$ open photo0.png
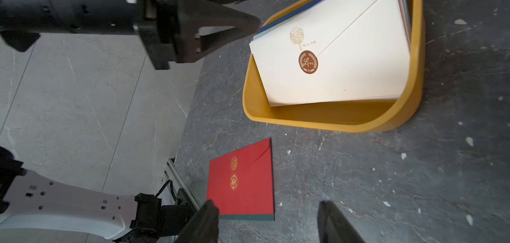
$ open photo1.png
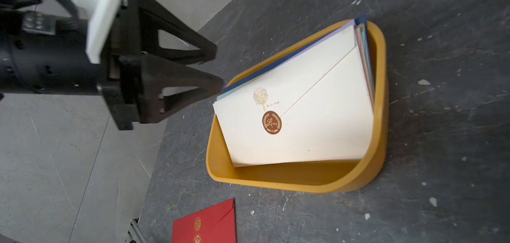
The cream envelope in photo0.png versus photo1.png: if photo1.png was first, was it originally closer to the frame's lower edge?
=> yes
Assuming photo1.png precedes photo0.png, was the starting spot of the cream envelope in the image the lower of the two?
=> yes
